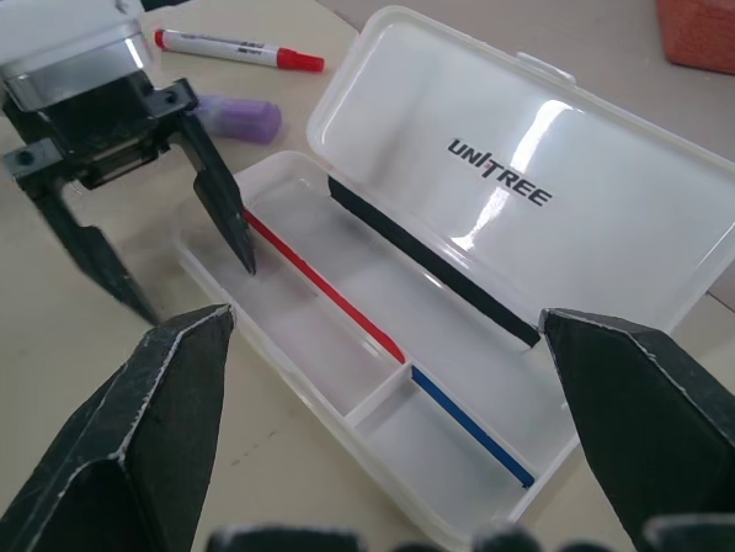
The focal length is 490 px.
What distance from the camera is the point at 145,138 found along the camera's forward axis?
0.634 ft

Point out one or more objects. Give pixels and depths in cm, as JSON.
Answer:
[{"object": "red marker", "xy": [236, 51], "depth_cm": 34.0}]

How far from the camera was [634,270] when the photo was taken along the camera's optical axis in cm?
19.2

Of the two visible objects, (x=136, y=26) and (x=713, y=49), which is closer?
(x=136, y=26)

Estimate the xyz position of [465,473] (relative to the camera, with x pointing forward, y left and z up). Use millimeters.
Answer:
(181, -36, -72)

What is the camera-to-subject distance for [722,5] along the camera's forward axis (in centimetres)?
33.3

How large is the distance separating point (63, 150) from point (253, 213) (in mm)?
95

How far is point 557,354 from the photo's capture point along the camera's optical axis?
3.84 inches

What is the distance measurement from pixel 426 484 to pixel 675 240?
0.130 m

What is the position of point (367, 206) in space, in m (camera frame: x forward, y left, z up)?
(0.242, 0.000, 0.035)

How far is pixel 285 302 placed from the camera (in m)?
0.223

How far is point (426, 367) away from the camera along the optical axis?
0.665ft

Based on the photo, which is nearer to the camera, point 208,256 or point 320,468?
point 320,468

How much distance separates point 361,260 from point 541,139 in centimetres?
9.6

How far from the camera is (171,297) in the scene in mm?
223

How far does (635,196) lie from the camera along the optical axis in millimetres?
193

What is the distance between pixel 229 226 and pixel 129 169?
48 millimetres

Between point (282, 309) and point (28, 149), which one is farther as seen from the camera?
point (282, 309)
